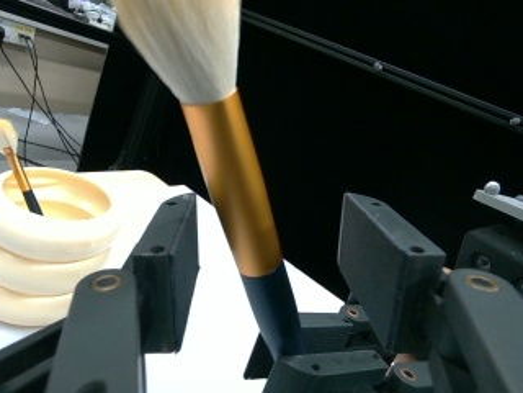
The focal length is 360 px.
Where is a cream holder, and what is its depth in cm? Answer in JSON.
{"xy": [38, 251], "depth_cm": 23.7}
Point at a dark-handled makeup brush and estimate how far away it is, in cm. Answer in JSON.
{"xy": [182, 31], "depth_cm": 5.7}
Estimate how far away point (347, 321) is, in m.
0.143
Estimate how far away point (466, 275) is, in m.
0.065
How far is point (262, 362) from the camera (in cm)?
12.0
